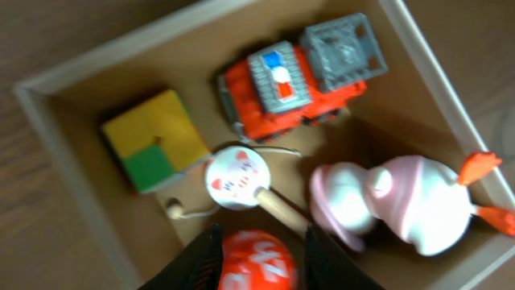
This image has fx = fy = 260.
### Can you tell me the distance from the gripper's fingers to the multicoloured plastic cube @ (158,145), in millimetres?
87 mm

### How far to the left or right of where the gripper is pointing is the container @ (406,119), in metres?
Right: 0.096 m

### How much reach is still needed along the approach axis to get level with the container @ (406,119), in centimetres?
8.7 cm

